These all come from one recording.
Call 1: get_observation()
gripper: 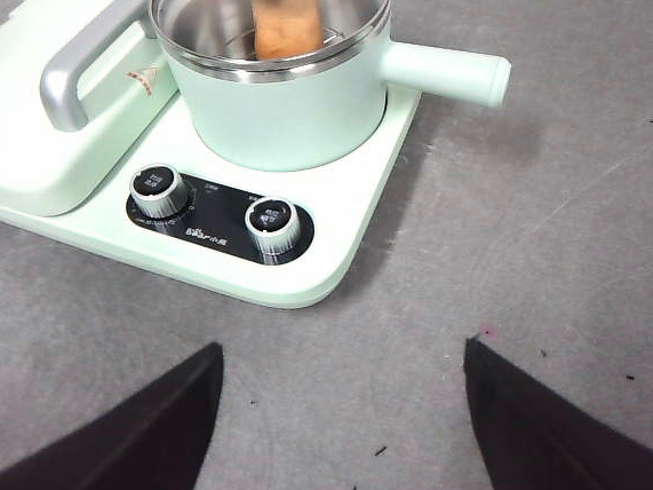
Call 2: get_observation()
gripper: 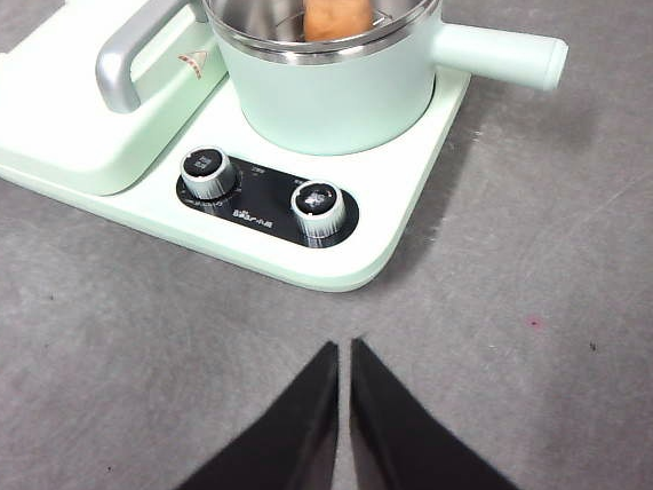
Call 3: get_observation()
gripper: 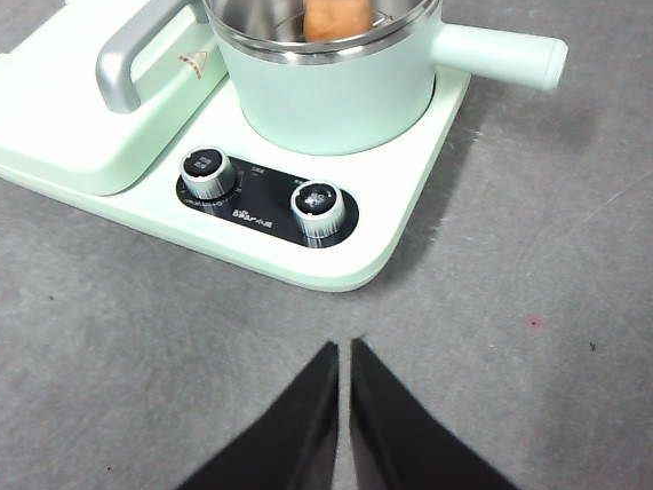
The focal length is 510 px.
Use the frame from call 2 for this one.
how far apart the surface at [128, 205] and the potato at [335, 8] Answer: Approximately 19.3 cm
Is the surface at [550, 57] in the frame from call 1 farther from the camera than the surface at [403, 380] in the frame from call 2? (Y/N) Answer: Y
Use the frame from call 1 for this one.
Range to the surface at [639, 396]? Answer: Approximately 31.8 cm
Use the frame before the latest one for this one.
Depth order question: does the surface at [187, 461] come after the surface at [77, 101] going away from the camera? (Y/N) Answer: N
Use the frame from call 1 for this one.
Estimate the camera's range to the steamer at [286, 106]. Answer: Approximately 32.1 cm
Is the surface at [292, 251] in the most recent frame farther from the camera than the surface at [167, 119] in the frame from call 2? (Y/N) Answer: N
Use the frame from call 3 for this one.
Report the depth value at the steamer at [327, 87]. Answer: Approximately 31.8 cm
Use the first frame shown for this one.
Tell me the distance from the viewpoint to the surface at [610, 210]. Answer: Approximately 39.6 cm
